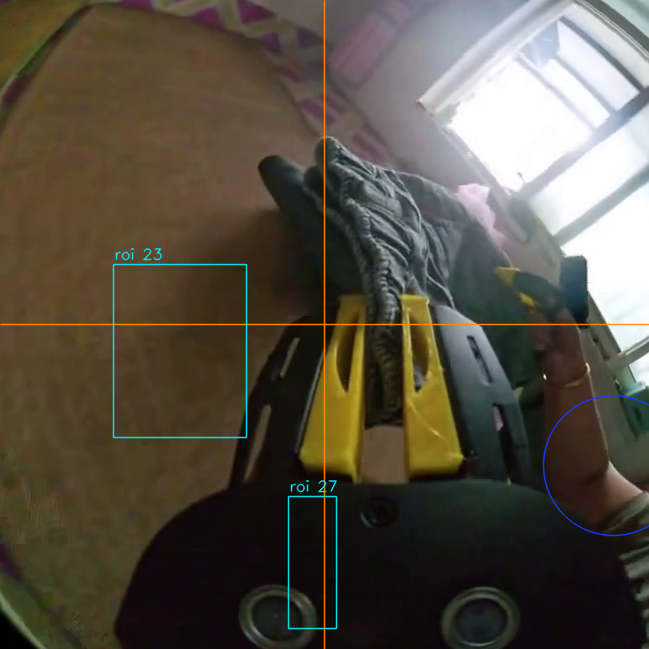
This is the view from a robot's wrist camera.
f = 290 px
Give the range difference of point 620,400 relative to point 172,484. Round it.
0.51 meters.
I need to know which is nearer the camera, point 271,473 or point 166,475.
Point 271,473.
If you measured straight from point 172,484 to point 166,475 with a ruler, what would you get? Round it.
0.01 meters.
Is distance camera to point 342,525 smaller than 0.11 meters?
Yes.
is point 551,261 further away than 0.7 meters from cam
Yes.
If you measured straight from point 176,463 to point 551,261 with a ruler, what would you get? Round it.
1.38 meters.
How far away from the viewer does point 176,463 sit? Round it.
0.28 meters.
